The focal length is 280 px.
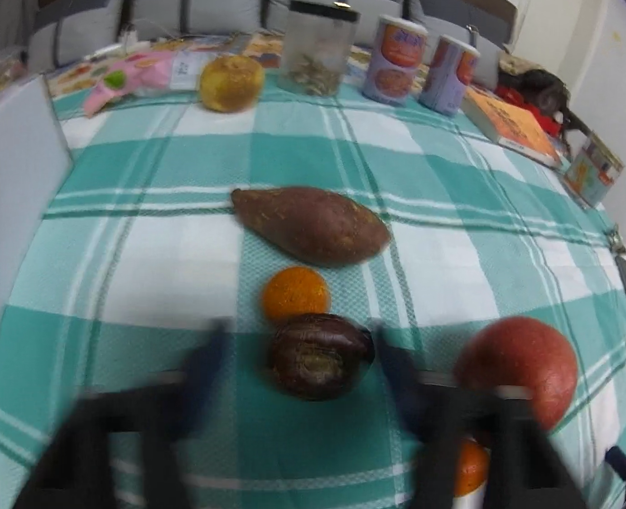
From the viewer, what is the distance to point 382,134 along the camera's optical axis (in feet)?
0.872

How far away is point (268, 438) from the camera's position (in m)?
0.102

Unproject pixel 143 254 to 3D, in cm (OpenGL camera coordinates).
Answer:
(-10.0, 0.0, -14.5)

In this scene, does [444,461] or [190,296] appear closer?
[444,461]

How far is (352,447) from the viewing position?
4.13 inches

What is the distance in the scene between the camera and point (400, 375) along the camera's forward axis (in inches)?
3.40

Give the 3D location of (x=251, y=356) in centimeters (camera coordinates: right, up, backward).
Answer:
(-2.9, -4.9, -12.4)

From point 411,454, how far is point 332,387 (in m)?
0.060

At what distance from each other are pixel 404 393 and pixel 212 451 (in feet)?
0.278

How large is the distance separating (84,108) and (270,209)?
0.996ft

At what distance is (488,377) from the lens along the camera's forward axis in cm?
9.4

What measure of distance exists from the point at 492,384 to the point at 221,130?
0.270 m

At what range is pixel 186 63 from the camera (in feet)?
0.815

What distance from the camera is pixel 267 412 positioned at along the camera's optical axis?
0.360 ft

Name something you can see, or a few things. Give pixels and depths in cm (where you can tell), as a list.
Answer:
- clear jar (320, 48)
- big red apple (523, 367): 8.2 cm
- dark wrinkled fruit (320, 356): 10.3 cm
- cloth (459, 204): 22.0 cm
- yellowish fruit (231, 83): 22.1 cm
- sweet potato (311, 224): 13.7 cm

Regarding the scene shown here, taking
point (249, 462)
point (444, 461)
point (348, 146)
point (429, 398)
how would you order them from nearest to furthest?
point (444, 461) → point (429, 398) → point (249, 462) → point (348, 146)

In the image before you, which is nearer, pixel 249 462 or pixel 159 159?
pixel 249 462

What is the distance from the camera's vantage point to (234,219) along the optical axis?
17.0 centimetres
